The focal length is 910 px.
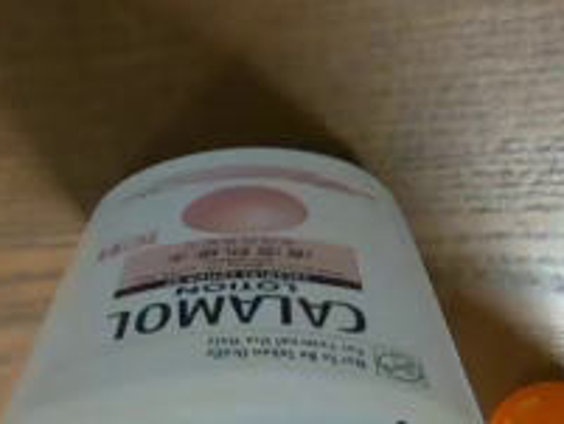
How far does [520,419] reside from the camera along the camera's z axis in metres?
0.209

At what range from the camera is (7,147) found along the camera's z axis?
18.6 cm

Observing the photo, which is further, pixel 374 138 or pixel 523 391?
pixel 523 391

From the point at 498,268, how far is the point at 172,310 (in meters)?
0.103

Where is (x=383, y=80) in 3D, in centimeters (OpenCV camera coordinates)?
(2.0, -2.7, 18.6)

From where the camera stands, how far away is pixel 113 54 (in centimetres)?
18.0

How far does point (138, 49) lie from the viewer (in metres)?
0.180

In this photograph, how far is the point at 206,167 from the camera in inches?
6.64

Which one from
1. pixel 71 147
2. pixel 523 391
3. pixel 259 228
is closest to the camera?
pixel 259 228

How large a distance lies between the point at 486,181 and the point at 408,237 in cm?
2.6

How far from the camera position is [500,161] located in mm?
194

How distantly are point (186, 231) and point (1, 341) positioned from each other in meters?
0.083

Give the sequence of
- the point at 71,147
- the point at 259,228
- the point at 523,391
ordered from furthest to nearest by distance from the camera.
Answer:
the point at 523,391, the point at 71,147, the point at 259,228

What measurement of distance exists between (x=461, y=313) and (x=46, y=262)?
9.2cm

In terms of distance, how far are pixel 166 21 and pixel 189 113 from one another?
0.020 metres

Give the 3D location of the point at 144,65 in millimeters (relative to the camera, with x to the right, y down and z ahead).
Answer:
(-28, -30, 181)

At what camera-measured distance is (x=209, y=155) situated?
0.174m

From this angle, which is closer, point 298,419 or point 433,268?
point 298,419

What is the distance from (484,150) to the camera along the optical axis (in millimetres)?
193

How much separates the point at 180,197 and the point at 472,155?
2.68 inches

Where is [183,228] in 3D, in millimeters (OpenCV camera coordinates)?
(-16, 3, 144)

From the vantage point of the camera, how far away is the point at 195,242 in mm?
139
